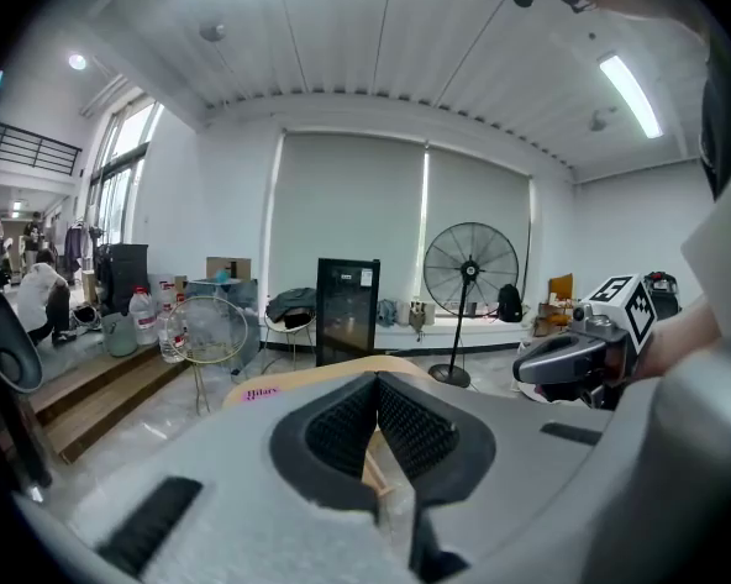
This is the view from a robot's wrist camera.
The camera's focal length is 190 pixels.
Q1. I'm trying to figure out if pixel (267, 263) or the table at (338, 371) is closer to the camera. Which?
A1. The table at (338, 371)

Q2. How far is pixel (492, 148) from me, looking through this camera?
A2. 1.73 m

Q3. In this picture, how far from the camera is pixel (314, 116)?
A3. 1.59 m

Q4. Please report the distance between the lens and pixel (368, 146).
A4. 1.85 m

